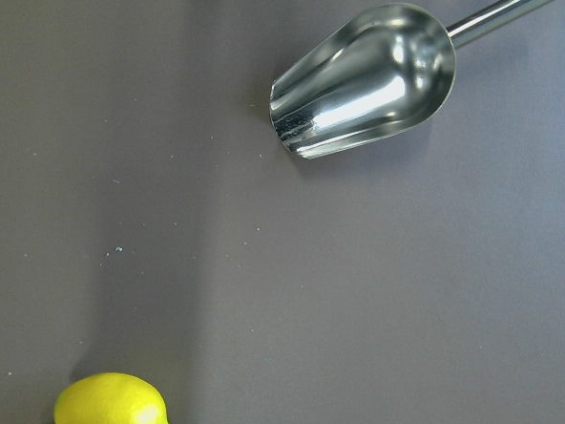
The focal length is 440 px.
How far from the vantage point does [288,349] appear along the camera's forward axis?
379 millimetres

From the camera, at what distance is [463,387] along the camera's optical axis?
38.5 cm

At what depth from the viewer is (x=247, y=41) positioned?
376 mm

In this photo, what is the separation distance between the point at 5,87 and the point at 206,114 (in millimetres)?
171

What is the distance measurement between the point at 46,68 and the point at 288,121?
0.21m

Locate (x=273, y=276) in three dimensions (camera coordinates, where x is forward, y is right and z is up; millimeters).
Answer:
(378, -8, -55)

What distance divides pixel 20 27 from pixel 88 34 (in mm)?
58

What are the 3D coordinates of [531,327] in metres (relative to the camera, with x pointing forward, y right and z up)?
(0.386, 0.216, -0.100)

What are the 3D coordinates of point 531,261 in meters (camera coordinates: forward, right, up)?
(0.385, 0.216, -0.043)

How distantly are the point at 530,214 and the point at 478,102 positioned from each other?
0.11 metres

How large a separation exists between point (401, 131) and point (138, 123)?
0.716 ft

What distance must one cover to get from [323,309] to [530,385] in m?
0.19

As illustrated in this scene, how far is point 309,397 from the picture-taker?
1.248 ft

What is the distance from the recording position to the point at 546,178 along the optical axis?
0.39 meters

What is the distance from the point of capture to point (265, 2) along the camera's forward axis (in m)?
0.38

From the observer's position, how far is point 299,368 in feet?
1.25

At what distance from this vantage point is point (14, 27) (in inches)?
14.53

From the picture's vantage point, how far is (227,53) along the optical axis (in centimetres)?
37.5
